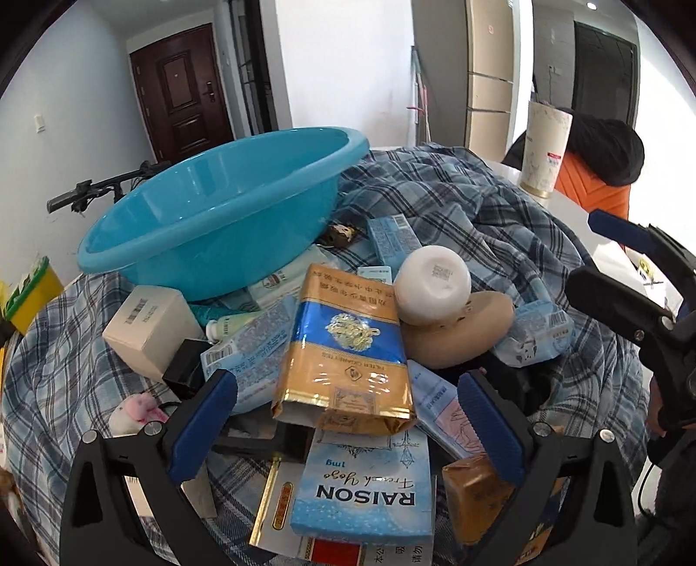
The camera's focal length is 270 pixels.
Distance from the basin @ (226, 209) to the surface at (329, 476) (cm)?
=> roughly 14.5 cm
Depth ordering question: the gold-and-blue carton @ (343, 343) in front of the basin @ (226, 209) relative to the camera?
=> yes
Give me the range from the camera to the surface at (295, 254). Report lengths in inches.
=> 9.3 in or so.
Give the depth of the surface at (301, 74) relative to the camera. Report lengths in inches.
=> Estimated at 43.6 in.
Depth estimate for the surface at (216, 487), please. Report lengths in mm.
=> Close to 123 mm.
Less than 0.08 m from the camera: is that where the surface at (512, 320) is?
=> no
